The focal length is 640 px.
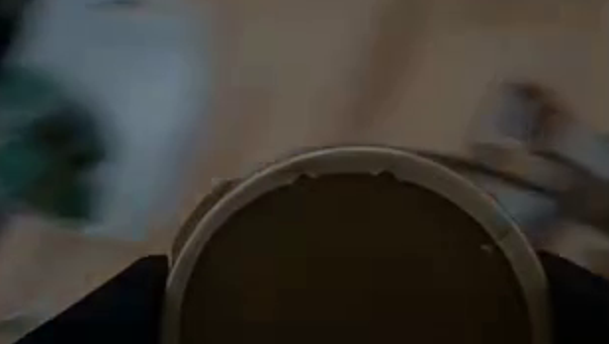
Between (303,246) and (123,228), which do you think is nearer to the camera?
(303,246)

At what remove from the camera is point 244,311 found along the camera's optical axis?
96 mm

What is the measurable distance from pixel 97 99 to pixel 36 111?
4.66 inches

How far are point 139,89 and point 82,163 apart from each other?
0.086 metres

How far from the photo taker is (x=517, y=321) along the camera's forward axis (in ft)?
0.302

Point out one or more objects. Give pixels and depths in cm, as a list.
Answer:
- small round jar (354, 333): 9.6 cm

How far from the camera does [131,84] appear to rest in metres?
0.564

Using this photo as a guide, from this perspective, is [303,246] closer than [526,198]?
Yes

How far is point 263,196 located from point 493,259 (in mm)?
35

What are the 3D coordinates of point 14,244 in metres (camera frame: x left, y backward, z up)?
(0.245, -0.529, -0.061)

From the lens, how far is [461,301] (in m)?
0.095

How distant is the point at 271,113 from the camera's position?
53.7 centimetres

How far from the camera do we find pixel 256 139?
1.742ft

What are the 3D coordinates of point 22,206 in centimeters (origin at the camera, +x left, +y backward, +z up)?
(19.7, -43.9, -2.4)

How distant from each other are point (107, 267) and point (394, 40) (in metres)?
0.303

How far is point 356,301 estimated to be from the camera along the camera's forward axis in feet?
0.316

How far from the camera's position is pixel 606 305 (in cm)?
8.4

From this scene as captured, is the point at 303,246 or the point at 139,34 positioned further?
the point at 139,34
